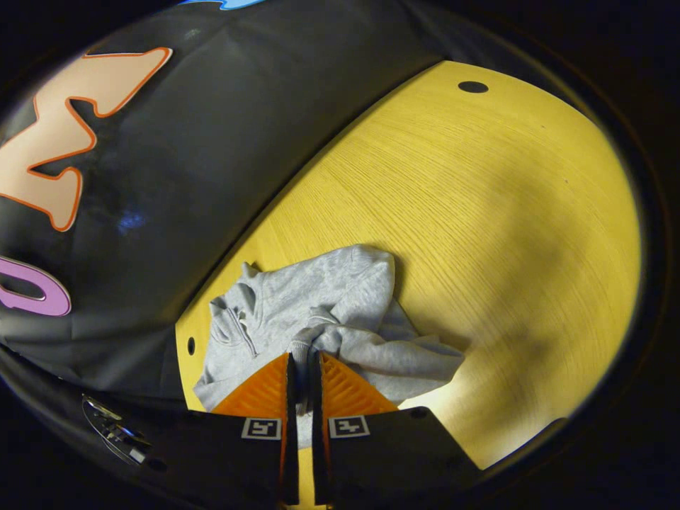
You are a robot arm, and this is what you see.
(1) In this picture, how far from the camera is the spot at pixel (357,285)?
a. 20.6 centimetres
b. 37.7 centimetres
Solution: a. 20.6 centimetres
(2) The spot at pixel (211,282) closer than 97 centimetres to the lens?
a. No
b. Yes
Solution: b. Yes
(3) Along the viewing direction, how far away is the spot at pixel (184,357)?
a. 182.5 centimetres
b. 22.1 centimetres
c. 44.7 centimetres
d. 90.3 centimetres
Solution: c. 44.7 centimetres
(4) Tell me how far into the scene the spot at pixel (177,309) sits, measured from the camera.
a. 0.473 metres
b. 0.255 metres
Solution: a. 0.473 metres
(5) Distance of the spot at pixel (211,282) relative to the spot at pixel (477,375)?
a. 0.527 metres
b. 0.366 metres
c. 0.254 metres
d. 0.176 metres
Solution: a. 0.527 metres
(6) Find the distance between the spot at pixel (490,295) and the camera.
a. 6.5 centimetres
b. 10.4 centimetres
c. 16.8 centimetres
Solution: c. 16.8 centimetres
